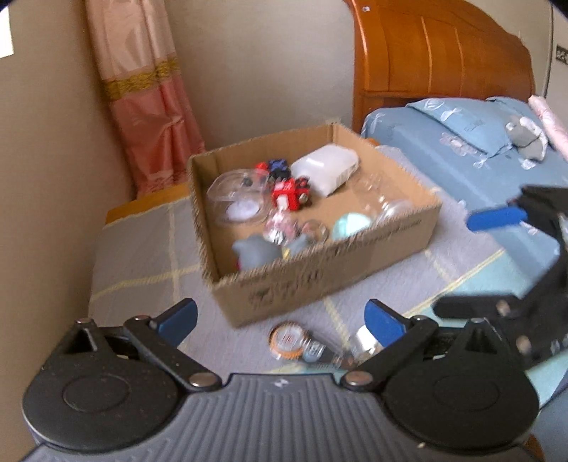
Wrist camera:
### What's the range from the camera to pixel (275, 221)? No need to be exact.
roughly 27cm

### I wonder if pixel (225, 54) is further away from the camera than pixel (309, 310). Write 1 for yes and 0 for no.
1

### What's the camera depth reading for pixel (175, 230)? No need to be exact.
roughly 36cm

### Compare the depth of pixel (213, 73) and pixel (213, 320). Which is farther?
pixel (213, 73)

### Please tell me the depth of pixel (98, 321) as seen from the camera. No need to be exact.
roughly 25cm

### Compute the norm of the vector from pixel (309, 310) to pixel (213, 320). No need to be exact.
roughly 10cm

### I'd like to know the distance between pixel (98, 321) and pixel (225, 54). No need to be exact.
roughly 99cm

